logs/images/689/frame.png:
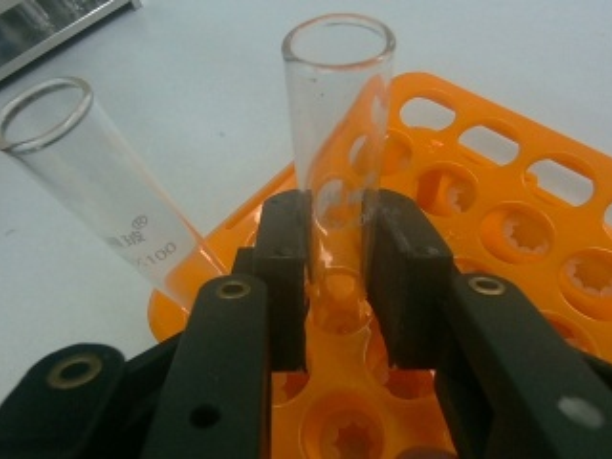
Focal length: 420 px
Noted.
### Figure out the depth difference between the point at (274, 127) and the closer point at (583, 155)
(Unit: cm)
9.2

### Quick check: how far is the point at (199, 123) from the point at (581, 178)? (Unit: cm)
18.0

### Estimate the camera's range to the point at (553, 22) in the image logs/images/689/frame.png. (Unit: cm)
21.9

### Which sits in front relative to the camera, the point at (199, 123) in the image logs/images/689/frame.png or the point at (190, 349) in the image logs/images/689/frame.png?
point at (190, 349) in the image logs/images/689/frame.png

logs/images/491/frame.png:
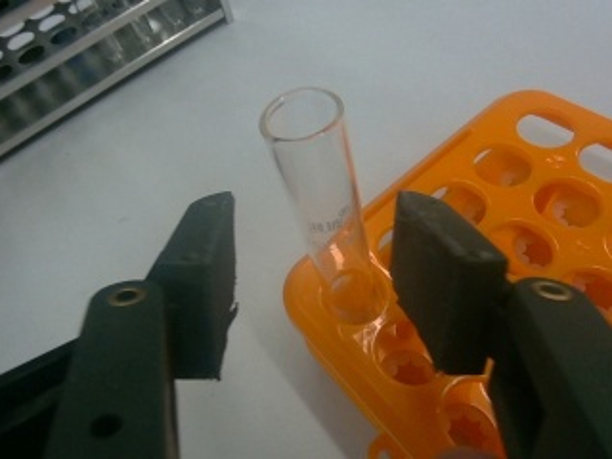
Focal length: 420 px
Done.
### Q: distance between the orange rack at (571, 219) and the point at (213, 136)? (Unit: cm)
18.5

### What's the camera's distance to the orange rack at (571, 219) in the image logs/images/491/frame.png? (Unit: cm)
13.1

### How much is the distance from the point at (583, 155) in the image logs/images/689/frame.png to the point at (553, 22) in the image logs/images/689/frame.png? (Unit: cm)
14.3

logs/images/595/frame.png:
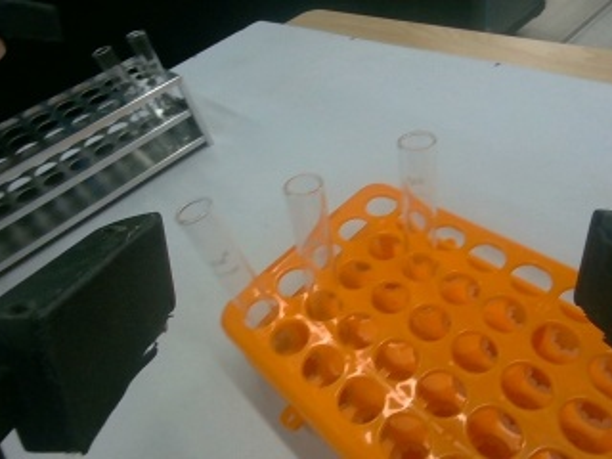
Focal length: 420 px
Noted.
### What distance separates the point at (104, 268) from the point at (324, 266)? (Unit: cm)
11.8

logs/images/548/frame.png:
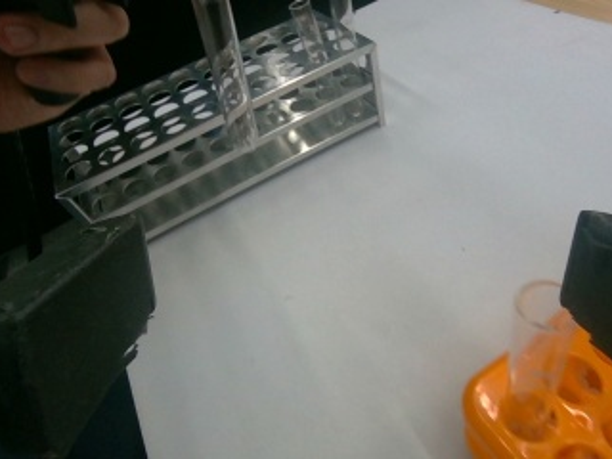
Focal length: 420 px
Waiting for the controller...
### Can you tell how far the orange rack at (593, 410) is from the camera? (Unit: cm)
13.9

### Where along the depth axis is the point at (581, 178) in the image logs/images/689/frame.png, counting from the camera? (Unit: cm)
16.9

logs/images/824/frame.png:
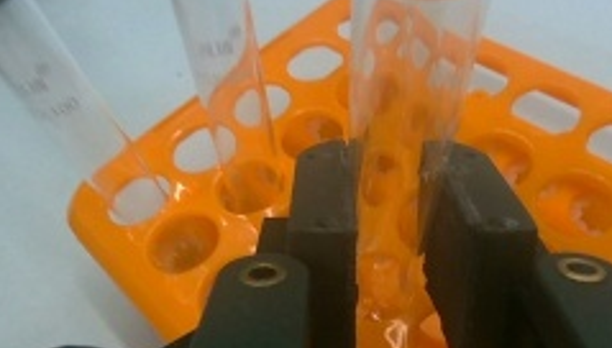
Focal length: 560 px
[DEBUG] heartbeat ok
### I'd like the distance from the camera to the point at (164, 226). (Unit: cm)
14.6

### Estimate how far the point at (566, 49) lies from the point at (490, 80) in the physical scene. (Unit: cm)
8.5

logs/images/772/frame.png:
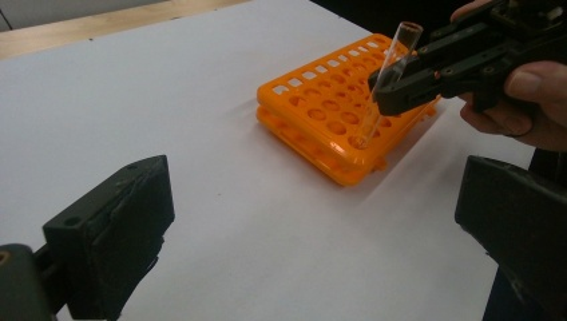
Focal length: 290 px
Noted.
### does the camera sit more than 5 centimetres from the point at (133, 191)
Yes

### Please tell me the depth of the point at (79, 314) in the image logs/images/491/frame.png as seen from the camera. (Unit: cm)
19.4

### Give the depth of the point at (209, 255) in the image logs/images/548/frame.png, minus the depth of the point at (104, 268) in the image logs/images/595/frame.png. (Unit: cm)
23.4

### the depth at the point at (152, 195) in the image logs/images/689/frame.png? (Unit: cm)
7.2

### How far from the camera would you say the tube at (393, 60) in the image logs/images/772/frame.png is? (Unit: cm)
19.8

